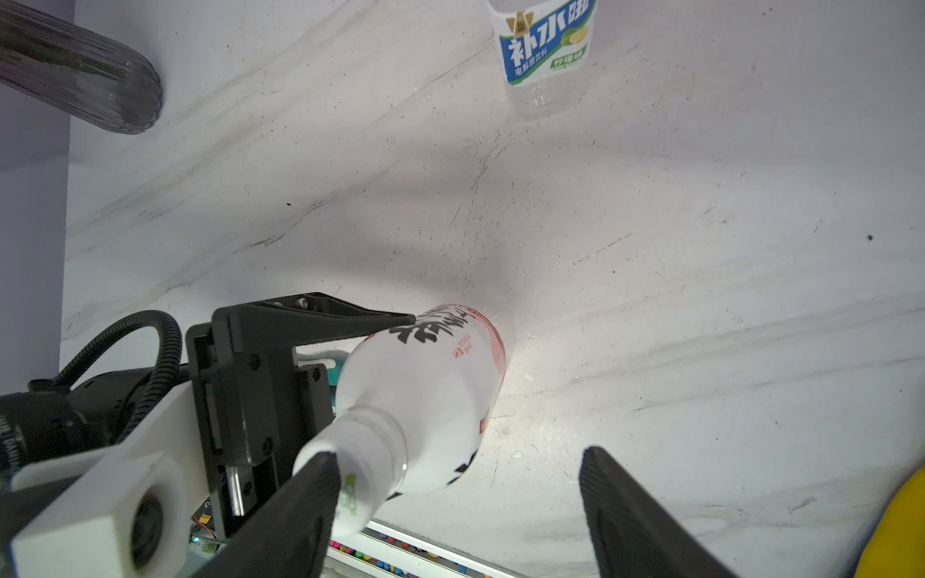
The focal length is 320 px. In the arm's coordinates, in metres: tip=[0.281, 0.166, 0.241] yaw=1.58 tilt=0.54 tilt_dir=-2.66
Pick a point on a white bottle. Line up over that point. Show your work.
White bottle: at (419, 384)
Going straight down, the gripper lands at: (492, 399)
Offset right in the picture ≈ -0.026 m
Offset up in the picture ≈ 0.012 m
Picture right, in the arm's axes = (cos(yaw), sin(yaw)) = (cos(1.58), sin(1.58)) = (-0.009, 1.000)
Picture up, in the arm's axes = (-sin(yaw), cos(yaw)) = (-1.000, -0.009)
Move = offset right × picture right + offset up × picture up = -0.026 × (-0.009, 1.000) + 0.012 × (-1.000, -0.009) = (-0.012, -0.026) m
New position = tip + move = (0.281, 0.166) + (-0.012, -0.026) = (0.269, 0.140) m
Length of the move = √((-0.012)² + (-0.026)²) = 0.029 m
Lined up already (within 0.02 m)? 0.029 ≥ 0.02, so no
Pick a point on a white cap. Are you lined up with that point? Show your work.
White cap: at (364, 438)
Going straight down, the gripper lands at: (492, 399)
Offset right in the picture ≈ -0.031 m
Offset up in the picture ≈ 0.004 m
Picture right, in the arm's axes = (cos(yaw), sin(yaw)) = (cos(1.58), sin(1.58)) = (-0.009, 1.000)
Picture up, in the arm's axes = (-sin(yaw), cos(yaw)) = (-1.000, -0.009)
Move = offset right × picture right + offset up × picture up = -0.031 × (-0.009, 1.000) + 0.004 × (-1.000, -0.009) = (-0.004, -0.031) m
New position = tip + move = (0.281, 0.166) + (-0.004, -0.031) = (0.277, 0.135) m
Length of the move = √((-0.004)² + (-0.031)²) = 0.031 m
Lined up (within 0.02 m)? 0.031 ≥ 0.02, so no
